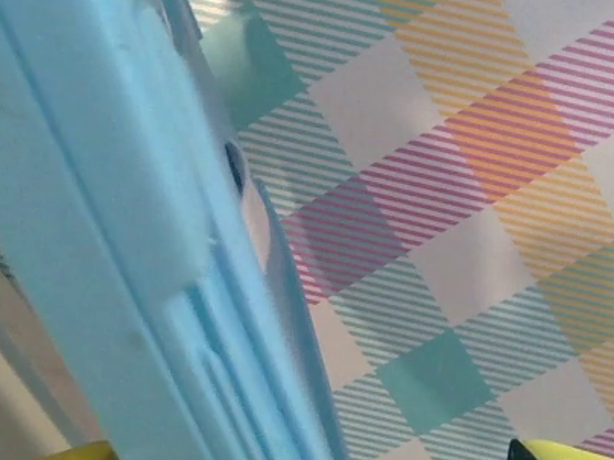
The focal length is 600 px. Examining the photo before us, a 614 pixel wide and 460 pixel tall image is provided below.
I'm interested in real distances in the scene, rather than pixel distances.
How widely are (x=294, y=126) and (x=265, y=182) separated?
0.188ft

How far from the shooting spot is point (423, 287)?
1.847ft

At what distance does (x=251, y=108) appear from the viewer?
21.03 inches

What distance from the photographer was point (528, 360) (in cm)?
57.4

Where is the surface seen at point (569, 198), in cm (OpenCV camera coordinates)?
(23.6, -2.9, 53.4)

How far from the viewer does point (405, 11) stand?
507 millimetres

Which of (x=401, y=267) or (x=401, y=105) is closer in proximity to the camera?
(x=401, y=105)

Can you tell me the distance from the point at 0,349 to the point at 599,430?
1.814ft

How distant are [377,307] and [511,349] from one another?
13.7 cm

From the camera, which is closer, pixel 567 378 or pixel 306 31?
pixel 306 31

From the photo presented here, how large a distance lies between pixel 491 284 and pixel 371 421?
18.4 cm

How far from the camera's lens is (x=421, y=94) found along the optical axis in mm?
522

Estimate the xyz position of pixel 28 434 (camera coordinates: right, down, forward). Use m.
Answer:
(-0.133, 0.098, 0.281)

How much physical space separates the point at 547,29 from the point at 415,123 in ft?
0.437

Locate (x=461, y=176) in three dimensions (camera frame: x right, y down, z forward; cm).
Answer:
(13.8, -4.8, 53.6)

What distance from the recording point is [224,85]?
53.0 cm

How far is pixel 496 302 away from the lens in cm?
56.2

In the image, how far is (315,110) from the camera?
0.531 m

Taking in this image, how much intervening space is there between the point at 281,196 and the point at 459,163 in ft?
0.534

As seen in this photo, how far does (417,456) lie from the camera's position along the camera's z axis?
1.988ft
